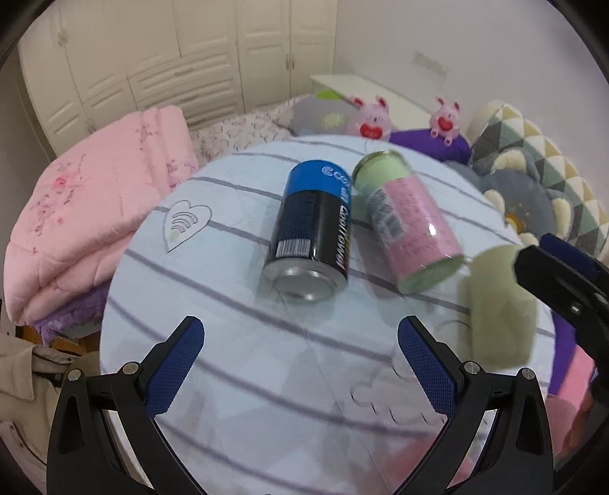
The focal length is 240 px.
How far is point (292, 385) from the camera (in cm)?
15.6
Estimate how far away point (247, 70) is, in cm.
131.3
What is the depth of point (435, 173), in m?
0.29
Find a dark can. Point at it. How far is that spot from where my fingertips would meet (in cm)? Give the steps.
Where the fingertips would meet: pixel (298, 311), depth ≈ 13.1 cm
Dark can: pixel (307, 260), depth ≈ 15.0 cm
Forward = object depth - fingertip depth = 15.0 - 13.1 = 1.9 cm
Right of the fingertips ≈ 0.6 cm
Down from the fingertips ≈ -2.9 cm
Straight-line distance = sqrt(forward^2 + right^2 + down^2) = sqrt(1.9^2 + 0.6^2 + (-2.9)^2) = 3.5 cm
